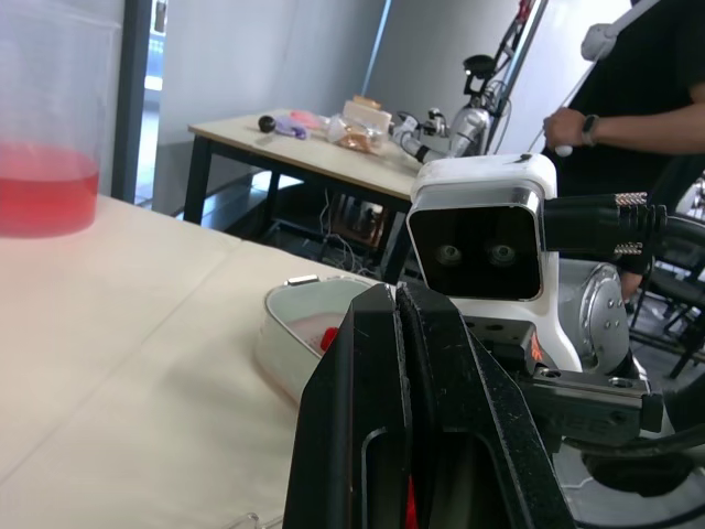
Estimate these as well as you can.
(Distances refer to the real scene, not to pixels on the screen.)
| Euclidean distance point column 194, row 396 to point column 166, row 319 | 118 millimeters |
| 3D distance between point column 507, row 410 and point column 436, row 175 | 96 millimeters |
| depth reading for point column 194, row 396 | 375 millimeters |
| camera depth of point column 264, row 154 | 1272 millimeters |
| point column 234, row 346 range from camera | 449 millimeters |
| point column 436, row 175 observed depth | 144 millimeters |
